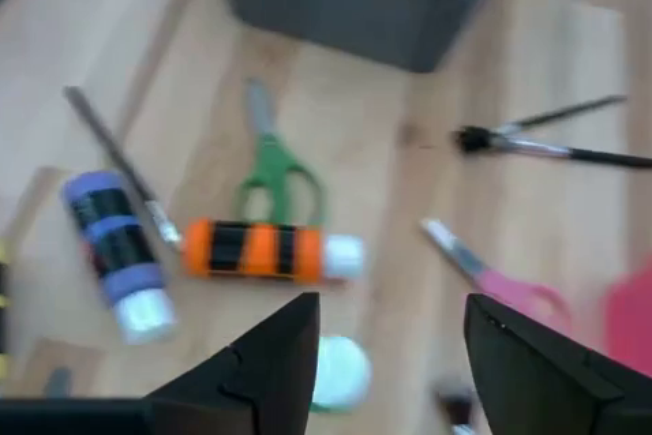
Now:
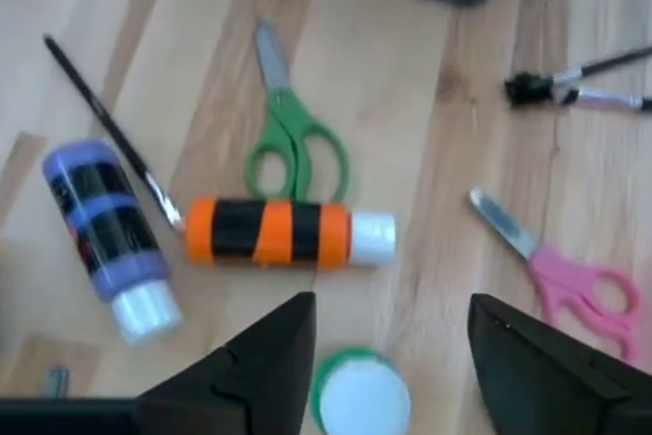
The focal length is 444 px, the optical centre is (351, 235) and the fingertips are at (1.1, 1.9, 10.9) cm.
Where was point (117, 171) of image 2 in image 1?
[127, 196]
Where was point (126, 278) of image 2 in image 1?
[130, 286]
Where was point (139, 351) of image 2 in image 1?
[138, 348]
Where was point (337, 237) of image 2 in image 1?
[313, 256]
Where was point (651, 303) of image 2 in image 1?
[577, 317]
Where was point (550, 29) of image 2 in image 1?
[493, 92]
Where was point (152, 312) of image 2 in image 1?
[150, 315]
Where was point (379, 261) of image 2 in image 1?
[349, 275]
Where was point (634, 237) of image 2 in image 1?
[562, 262]
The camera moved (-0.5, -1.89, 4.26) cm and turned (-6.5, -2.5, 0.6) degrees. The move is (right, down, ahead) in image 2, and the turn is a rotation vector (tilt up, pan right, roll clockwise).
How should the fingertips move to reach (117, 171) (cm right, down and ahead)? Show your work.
Same point in image 1: (127, 196)
Lens distortion: small
With the camera's turn undone = (127, 196) rotated by (6.5, 2.5, -0.6) degrees = (147, 148)
Parallax in x = 147 - 117 = 30 px
Pixels from centre = 147 - 351 = -204 px
Depth = (focal length * move right - pixels from centre * move ahead) / parallax = (444 * (-0.5) - (-204) * 4.26) / 30 = (-222 - (-869.04)) / 30 = 647.04 / 30 = 21.6 cm
Right of the camera = (x - centre x) * depth / focal length = (117 - 351) * 21.6 / 444 = -11.4 cm
Down from the camera = (y - centre y) * depth / focal length = (171 - 235) * 21.6 / 444 = -3.1 cm
From the fingertips = (right, down, depth) - fingertips = (-11.4, -3.1, 21.6) - (1.1, 1.9, 10.9) = (-12.5, -5.0, 10.7) cm
Is that point where the fingertips would close? no
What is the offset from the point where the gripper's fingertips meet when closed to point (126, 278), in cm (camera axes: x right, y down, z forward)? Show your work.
Same point in image 1: (130, 286)
Lens distortion: small
With the camera's turn undone = (130, 286) rotated by (6.5, 2.5, -0.6) degrees = (155, 237)
Parallax in y = 237 - 278 = -41 px
Pixels from centre = 237 - 235 = 2 px
Depth = (focal length * move down - pixels from centre * move ahead) / parallax = (444 * (-1.89) - 2 * 4.26) / (-41) = (-839.16 - 8.52) / (-41) = -847.68 / (-41) = 20.7 cm
Right of the camera = (x - centre x) * depth / focal length = (126 - 351) * 20.7 / 444 = -10.5 cm
Down from the camera = (y - centre y) * depth / focal length = (278 - 235) * 20.7 / 444 = 2.0 cm
From the fingertips = (right, down, depth) - fingertips = (-10.5, 2.0, 20.7) - (1.1, 1.9, 10.9) = (-11.6, 0.1, 9.8) cm
Is that point where the fingertips would close? no
